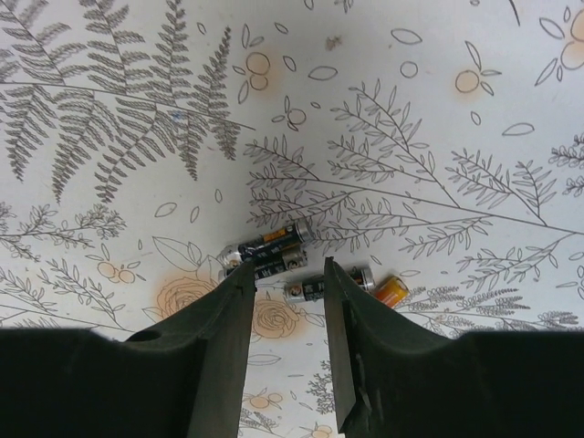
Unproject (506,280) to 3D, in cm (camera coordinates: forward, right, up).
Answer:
(17.0, 10.3, -2.8)

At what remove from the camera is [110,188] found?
6.28 inches

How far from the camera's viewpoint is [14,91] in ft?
0.469

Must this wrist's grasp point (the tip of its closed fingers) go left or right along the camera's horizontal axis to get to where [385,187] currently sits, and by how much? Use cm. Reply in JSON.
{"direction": "right", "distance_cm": 4.1}

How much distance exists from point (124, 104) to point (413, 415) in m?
0.146

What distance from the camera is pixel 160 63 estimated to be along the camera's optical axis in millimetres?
135

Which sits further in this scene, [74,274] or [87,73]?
[74,274]

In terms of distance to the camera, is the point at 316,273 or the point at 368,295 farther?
the point at 316,273

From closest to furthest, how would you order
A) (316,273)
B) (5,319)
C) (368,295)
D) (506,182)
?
(368,295) → (506,182) → (316,273) → (5,319)

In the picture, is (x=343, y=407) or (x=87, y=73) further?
(x=87, y=73)

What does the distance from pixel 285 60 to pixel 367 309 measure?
94mm

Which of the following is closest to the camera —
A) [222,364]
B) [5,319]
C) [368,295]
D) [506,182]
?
[222,364]

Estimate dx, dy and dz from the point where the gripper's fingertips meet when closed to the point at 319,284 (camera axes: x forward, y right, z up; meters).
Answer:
(0.020, 0.014, -0.010)

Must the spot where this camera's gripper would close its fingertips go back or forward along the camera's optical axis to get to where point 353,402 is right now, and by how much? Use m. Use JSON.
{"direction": "back", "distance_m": 0.072}

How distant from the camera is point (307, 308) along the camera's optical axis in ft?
0.601

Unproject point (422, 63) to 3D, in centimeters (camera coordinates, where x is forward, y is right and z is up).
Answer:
(13.0, 4.8, 5.8)

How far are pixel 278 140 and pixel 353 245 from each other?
59mm

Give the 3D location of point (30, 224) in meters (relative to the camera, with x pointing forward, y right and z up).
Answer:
(0.170, -0.126, -0.001)

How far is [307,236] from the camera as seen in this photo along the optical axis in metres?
0.158

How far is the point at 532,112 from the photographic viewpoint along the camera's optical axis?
13.6cm

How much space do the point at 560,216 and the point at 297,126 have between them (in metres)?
0.120

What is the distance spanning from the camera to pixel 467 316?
18.0cm

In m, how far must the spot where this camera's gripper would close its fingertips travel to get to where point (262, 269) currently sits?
0.020

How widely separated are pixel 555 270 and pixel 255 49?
165 mm

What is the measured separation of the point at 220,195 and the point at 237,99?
1.65 inches

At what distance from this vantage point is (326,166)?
0.491 feet

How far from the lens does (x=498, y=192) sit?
15.1cm
